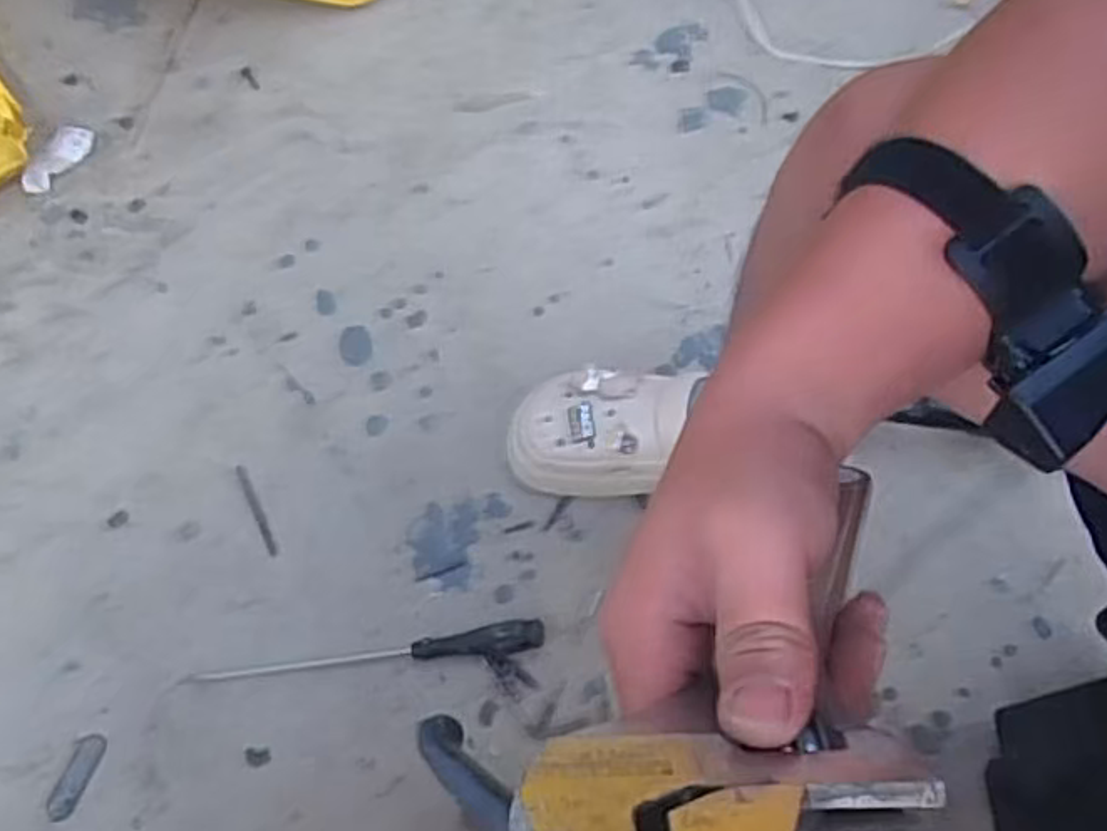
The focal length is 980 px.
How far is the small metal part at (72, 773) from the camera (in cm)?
82.6
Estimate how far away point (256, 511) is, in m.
0.907
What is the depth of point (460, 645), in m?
0.831
